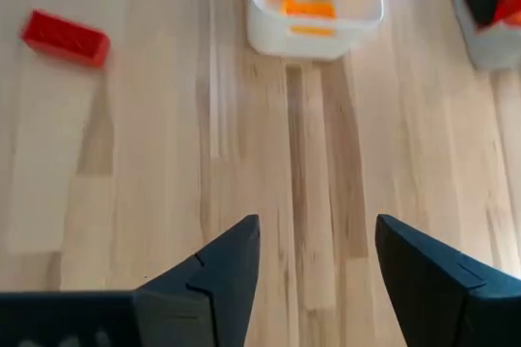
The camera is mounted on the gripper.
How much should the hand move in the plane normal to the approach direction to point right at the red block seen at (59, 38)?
Shift 9.0 in left and 2.9 in up.
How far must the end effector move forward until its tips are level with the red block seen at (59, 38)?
8.7 in along the approach axis.
